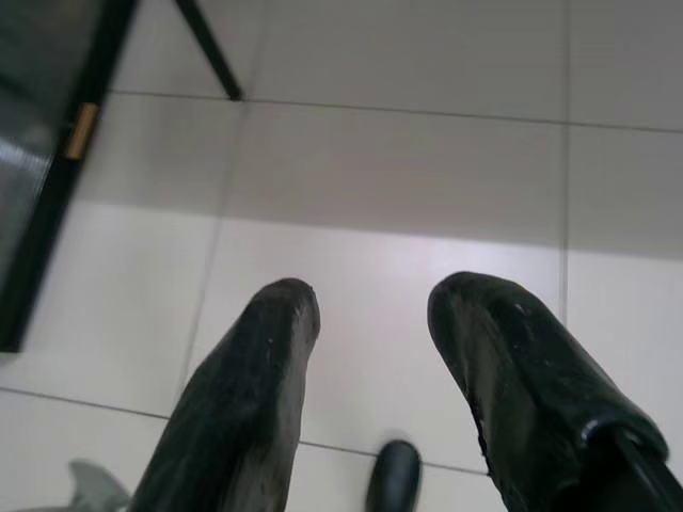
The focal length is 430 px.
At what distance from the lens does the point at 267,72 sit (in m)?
0.97

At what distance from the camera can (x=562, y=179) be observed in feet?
2.70

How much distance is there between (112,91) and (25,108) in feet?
0.57

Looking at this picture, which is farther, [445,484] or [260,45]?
[260,45]

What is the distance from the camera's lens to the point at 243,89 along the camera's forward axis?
0.96 metres

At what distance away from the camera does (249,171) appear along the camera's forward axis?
0.88 metres

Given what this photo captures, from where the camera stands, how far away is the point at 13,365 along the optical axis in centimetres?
82.9

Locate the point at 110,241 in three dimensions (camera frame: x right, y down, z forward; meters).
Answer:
(-0.468, -0.017, 0.867)

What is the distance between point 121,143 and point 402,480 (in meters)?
0.86

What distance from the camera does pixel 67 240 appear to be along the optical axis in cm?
87.9

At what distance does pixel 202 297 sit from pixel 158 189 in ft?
0.85

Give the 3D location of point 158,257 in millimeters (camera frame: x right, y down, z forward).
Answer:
(-360, 15, 841)

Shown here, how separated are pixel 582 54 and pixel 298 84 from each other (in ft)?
2.01

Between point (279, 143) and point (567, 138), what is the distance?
580 mm

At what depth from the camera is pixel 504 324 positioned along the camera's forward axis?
6.9cm

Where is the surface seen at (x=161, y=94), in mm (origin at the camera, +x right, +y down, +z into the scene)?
(-414, -357, 986)

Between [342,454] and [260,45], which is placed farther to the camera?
[260,45]

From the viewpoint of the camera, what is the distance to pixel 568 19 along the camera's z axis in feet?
3.13

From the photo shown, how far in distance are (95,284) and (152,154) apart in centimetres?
29.4

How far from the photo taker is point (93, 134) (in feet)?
2.98
